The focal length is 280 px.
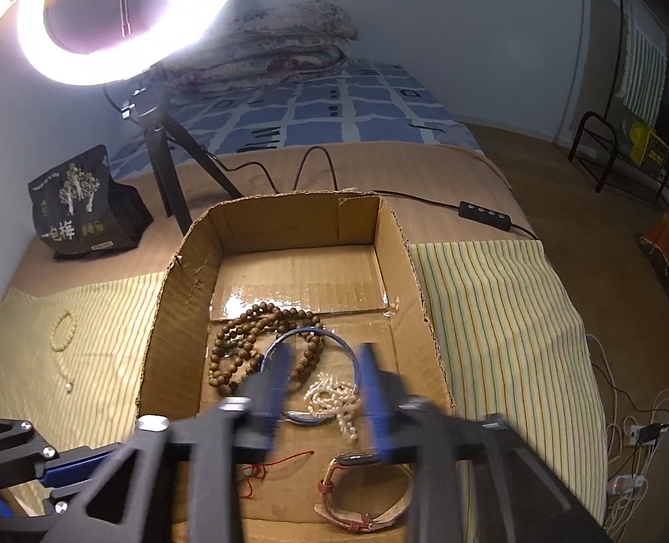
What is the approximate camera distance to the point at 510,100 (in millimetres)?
1160

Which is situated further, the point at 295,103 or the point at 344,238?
the point at 295,103

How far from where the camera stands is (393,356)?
0.661ft

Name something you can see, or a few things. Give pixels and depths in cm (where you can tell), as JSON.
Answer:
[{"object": "cardboard box", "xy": [181, 290], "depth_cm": 19.6}, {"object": "blue bangle", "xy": [331, 338]}, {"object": "black snack bag", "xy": [86, 204]}, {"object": "white pearl necklace", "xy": [331, 397]}, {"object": "black tripod", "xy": [167, 159], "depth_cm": 23.2}, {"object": "switch", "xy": [485, 213], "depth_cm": 29.3}]

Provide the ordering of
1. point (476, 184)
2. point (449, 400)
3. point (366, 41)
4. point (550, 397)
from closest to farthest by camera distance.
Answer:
1. point (449, 400)
2. point (550, 397)
3. point (476, 184)
4. point (366, 41)

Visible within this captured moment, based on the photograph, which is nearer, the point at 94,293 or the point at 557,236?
the point at 94,293

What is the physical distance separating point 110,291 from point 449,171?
19.29 inches

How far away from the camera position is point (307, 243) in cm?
26.7

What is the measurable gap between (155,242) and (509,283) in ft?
1.362

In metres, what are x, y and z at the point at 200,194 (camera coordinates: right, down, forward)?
(-0.196, -0.114, 0.367)

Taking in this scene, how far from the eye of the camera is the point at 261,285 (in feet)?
0.800

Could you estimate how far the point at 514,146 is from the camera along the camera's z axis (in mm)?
1181

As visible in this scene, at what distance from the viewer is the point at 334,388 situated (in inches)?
7.24

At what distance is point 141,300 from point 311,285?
0.189 m

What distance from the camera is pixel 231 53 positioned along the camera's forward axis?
70.2 centimetres

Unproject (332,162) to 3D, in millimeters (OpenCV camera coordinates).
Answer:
(-2, -162, 393)

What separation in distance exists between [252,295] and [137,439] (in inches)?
7.47

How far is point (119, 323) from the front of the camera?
9.02 inches
